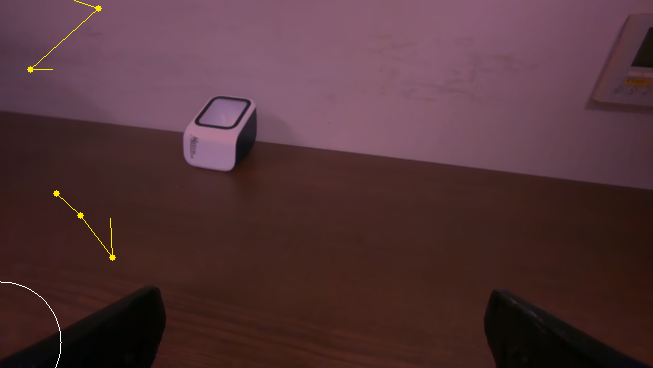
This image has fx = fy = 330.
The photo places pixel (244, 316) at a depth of 296 millimetres.
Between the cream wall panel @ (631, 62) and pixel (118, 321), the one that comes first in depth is pixel (118, 321).
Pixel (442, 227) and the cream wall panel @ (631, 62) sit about 374 millimetres from each other.
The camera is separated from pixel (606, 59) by 491 millimetres.
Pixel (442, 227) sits 438 millimetres from the camera.
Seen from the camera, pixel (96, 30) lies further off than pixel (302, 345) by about 331 millimetres.
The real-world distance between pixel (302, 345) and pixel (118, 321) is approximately 228 millimetres.
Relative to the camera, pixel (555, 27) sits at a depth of 484 millimetres.
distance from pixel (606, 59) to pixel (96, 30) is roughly 857 millimetres
